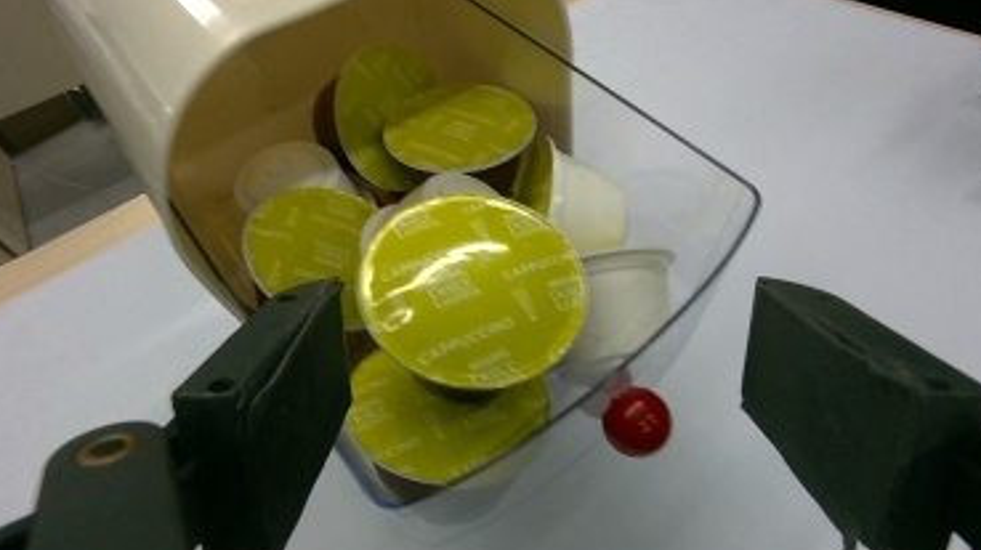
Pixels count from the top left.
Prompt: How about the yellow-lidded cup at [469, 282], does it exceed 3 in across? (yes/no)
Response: no

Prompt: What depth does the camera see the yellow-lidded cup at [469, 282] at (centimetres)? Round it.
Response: From the lens, the yellow-lidded cup at [469, 282] is about 13 cm away.

